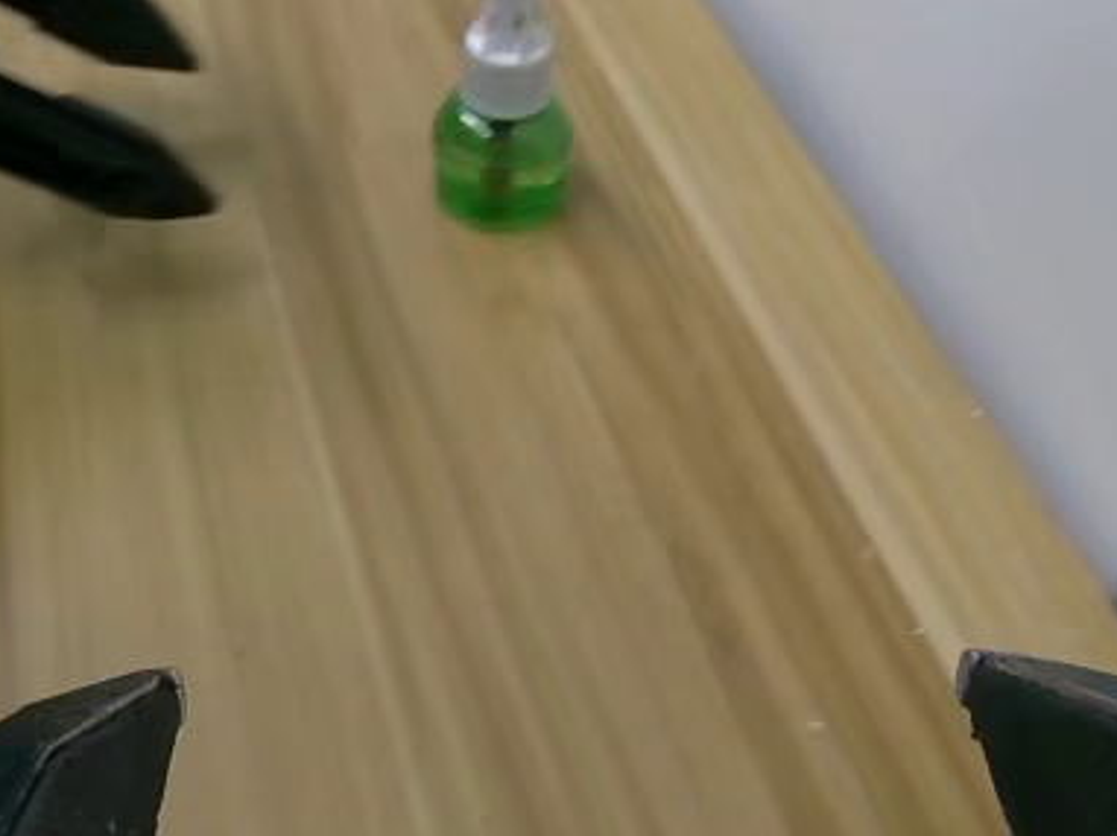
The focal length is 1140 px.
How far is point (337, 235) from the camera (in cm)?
39.5
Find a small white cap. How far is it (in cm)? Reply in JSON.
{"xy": [510, 83], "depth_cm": 36.3}
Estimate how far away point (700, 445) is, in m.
0.352
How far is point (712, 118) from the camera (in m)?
0.439
